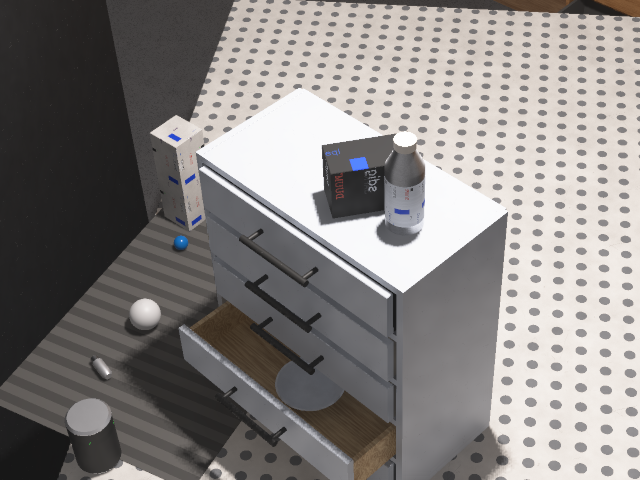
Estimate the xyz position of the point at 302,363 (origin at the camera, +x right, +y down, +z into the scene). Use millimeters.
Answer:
(-26, 183, 1798)

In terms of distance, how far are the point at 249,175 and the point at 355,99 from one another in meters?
0.950

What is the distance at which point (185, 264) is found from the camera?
90.89 inches

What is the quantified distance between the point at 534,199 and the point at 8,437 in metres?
1.239

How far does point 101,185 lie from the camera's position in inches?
123.23

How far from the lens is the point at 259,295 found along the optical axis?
1.777m

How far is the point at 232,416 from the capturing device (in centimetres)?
204.2

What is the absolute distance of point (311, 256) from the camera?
167.3cm

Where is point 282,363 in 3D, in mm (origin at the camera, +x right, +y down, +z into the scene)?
(-61, 202, 1979)

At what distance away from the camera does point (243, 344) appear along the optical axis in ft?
6.602

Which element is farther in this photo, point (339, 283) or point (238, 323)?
point (238, 323)

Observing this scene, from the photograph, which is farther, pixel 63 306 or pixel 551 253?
pixel 63 306

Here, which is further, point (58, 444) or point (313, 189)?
point (58, 444)

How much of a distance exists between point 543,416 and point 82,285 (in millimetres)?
1423

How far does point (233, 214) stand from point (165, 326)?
483 mm

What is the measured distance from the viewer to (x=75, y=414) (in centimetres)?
192.1

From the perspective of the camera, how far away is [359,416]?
6.215ft
